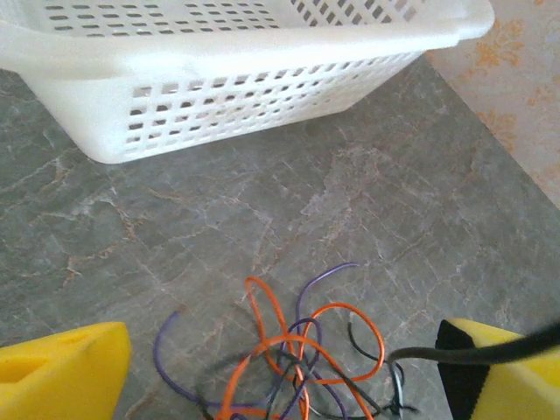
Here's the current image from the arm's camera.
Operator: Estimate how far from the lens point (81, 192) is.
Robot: 17.7 cm
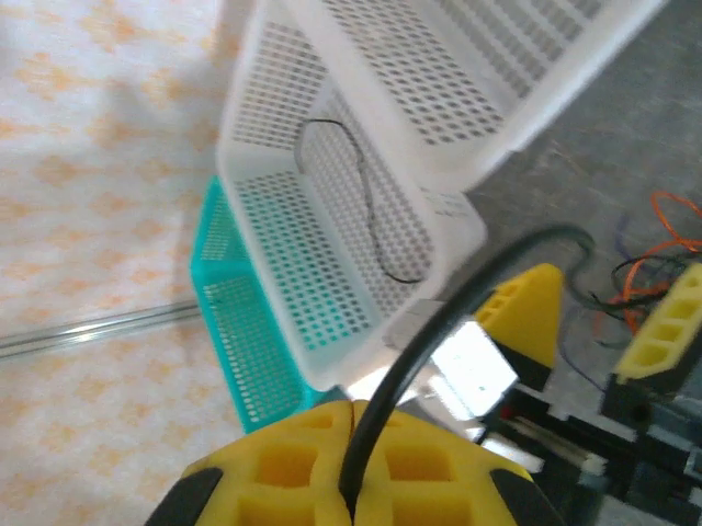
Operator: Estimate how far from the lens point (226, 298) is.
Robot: 75.2 cm
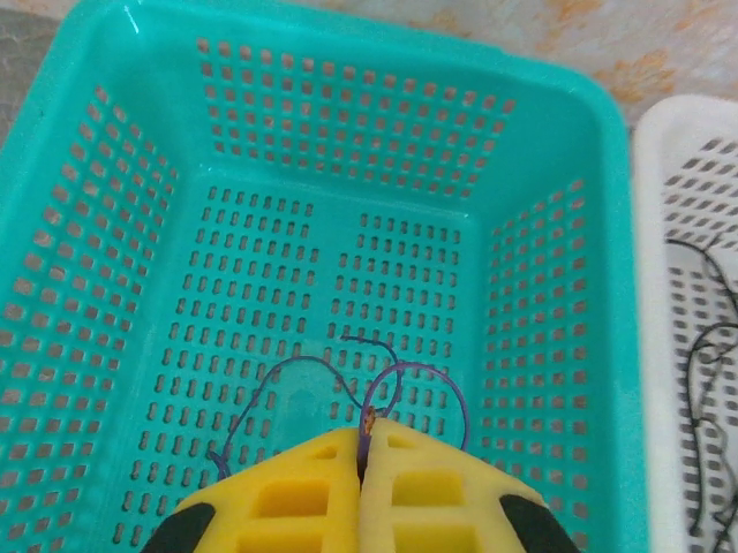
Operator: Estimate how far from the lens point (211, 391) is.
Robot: 25.4 cm
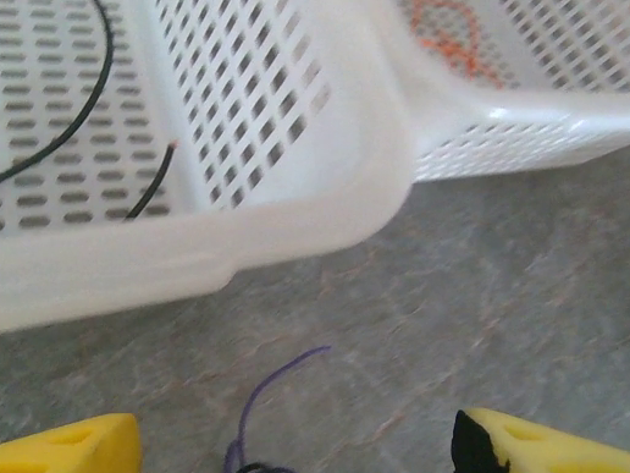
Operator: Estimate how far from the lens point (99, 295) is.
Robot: 8.3 cm
